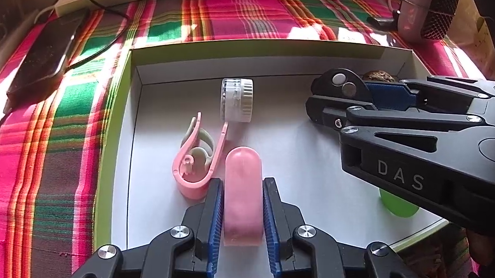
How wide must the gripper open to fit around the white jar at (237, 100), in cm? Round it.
2
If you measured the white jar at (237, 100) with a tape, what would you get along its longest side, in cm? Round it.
3
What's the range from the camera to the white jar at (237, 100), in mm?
137
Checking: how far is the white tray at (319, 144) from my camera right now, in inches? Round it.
6
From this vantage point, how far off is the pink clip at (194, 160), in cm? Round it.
12
